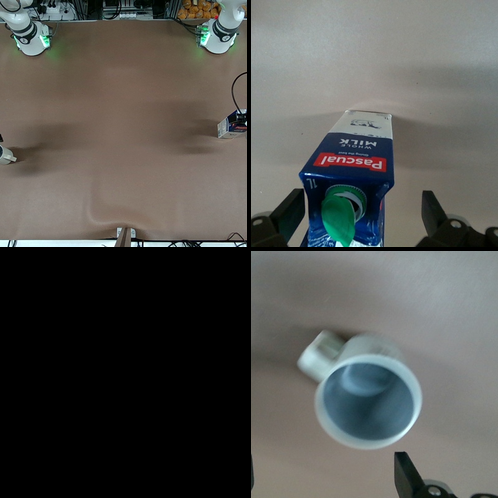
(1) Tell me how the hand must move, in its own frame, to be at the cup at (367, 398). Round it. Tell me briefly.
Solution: Shift 4 centimeters right, 1 centimeter up and 11 centimeters forward.
